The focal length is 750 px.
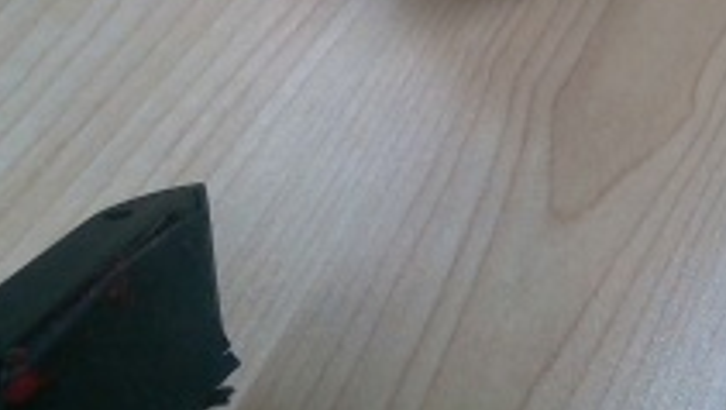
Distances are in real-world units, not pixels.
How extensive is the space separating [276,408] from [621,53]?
86 mm

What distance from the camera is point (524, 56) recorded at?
13.5 centimetres

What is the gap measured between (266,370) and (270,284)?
1.3 centimetres

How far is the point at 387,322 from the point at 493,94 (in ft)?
0.151

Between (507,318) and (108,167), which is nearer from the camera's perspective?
(507,318)

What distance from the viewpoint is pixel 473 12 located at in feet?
0.465

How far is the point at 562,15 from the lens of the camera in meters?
0.139

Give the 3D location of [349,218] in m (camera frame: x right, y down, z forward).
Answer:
(-0.002, 0.002, 0.121)

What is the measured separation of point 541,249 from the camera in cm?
11.5

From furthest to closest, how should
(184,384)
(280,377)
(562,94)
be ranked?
(562,94), (280,377), (184,384)

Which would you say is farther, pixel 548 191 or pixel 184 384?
pixel 548 191

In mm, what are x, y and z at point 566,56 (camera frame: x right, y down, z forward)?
(37, -27, 134)

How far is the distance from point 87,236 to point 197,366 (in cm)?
2.0

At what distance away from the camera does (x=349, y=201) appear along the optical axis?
0.404ft

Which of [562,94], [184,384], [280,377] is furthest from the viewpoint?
[562,94]

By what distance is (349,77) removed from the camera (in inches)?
5.37

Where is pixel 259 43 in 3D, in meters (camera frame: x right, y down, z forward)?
(-0.018, -0.030, 0.142)

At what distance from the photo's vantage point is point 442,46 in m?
0.138

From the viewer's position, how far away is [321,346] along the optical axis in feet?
0.365

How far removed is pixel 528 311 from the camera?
0.110m

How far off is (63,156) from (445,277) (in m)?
0.067

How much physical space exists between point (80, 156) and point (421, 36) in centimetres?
6.2

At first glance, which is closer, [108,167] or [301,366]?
[301,366]
